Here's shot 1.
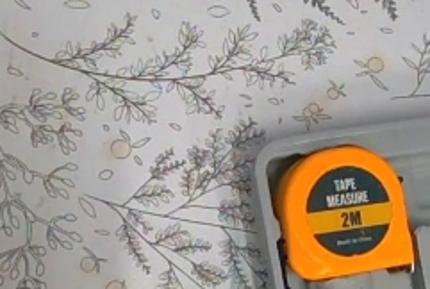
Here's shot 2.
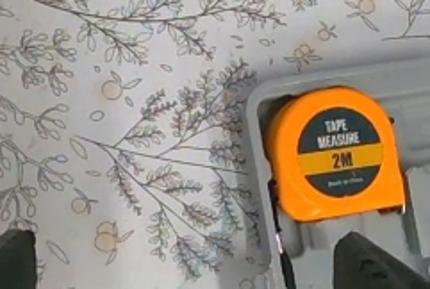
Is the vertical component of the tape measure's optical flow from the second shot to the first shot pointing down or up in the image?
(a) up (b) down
b
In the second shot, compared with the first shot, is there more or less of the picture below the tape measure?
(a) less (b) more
b
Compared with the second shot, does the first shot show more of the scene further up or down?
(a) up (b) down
a
